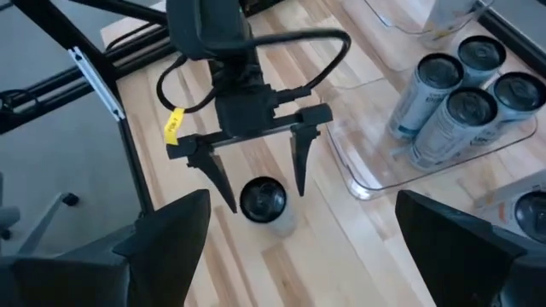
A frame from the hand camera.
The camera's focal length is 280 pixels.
Input: tcp to the can at pixel 261,200 along the approach axis, how far
In inches, please. Reply in plain English.
Output: About 7.1 in.
Input: How far should the hand move laterally to line up with the can at pixel 261,200 (inches)? Reply in plain English.
Output: For the can at pixel 261,200: 1.1 in to the left.
